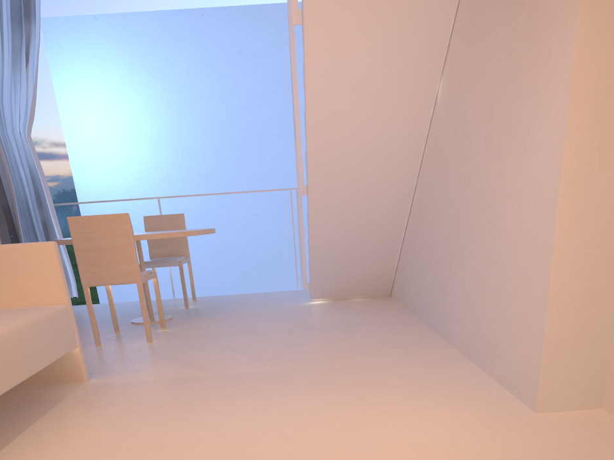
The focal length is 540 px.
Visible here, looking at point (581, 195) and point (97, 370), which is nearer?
point (581, 195)

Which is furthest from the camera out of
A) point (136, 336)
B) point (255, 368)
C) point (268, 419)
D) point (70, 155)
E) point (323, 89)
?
point (70, 155)

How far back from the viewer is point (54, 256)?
4.45ft

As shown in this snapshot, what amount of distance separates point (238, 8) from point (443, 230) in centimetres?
792

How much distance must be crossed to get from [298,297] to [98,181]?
7027 millimetres

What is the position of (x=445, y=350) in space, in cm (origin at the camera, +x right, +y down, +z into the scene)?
(38, 31, 146)

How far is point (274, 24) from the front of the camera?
29.4ft

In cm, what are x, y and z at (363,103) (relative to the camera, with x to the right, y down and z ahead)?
(16, -32, 172)

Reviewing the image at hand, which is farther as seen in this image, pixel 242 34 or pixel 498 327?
pixel 242 34

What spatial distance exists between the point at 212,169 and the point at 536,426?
836cm

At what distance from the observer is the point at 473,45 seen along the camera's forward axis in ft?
4.66

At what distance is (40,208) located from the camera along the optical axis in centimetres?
273

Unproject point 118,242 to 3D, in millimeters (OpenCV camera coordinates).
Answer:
(-598, 41, 1812)

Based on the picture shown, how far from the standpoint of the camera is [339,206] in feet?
6.66

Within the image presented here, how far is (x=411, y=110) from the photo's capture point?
5.75ft

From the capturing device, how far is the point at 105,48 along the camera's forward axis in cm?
889

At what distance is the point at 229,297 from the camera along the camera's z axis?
2.83 m

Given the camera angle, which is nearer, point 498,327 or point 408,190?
point 498,327

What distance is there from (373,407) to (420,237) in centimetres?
97

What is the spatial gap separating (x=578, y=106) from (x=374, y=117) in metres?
0.86

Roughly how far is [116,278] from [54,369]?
492 millimetres

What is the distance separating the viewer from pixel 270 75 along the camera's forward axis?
29.4 feet

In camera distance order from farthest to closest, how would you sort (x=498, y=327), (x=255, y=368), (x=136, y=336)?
(x=136, y=336) → (x=255, y=368) → (x=498, y=327)
